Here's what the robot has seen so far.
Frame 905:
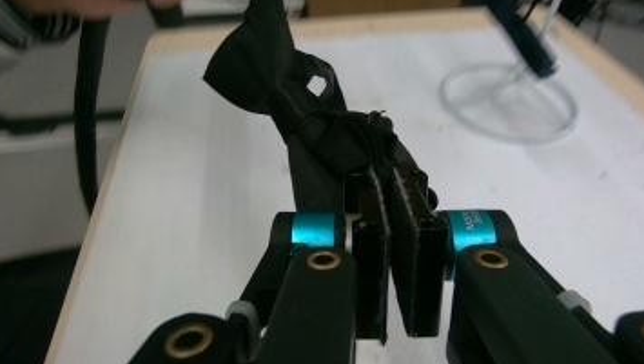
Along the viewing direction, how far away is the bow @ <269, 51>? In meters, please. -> 0.140 m
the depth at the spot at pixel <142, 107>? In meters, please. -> 0.407 m
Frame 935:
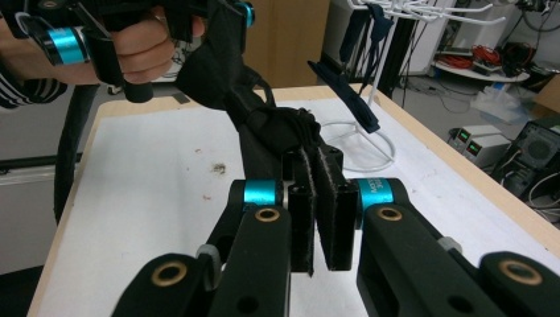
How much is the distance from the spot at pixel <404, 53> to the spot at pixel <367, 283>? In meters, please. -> 1.320 m
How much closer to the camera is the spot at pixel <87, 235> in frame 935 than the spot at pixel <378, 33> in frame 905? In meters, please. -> 0.219 m
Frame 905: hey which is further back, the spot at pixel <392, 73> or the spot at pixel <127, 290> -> The spot at pixel <392, 73>
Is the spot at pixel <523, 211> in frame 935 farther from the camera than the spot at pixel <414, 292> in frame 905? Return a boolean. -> True
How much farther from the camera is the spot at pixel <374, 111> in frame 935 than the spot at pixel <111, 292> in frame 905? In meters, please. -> 0.292 m
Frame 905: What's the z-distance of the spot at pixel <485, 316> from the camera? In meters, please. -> 0.058 m
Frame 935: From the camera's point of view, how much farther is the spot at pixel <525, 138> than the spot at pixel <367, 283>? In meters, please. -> 1.198 m
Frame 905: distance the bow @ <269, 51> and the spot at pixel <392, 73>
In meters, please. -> 0.325 m
